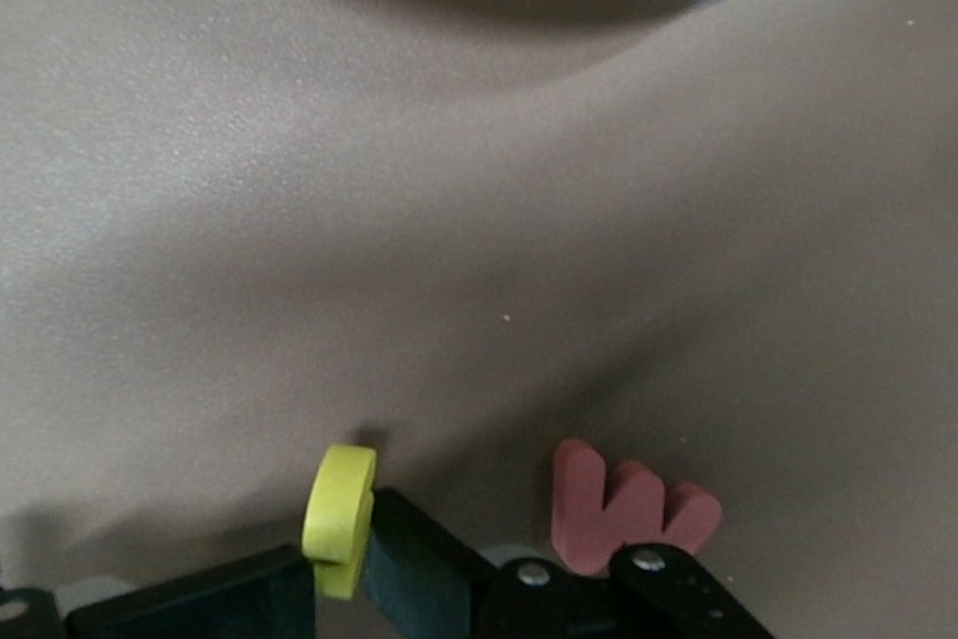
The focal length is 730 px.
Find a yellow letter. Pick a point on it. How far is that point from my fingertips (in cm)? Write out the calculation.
Where the fingertips would meet: at (350, 511), depth: about 16.4 cm
Yellow letter: at (338, 514), depth: about 13.3 cm
Forward = object depth - fingertip depth = 13.3 - 16.4 = -3.1 cm
Right of the fingertips: about 0.0 cm
Down from the fingertips: about -1.1 cm
Straight-line distance = sqrt(forward^2 + right^2 + down^2) = sqrt((-3.1)^2 + 0.0^2 + (-1.1)^2) = 3.3 cm
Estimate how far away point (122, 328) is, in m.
0.142
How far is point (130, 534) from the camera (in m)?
0.143
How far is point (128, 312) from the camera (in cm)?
14.2
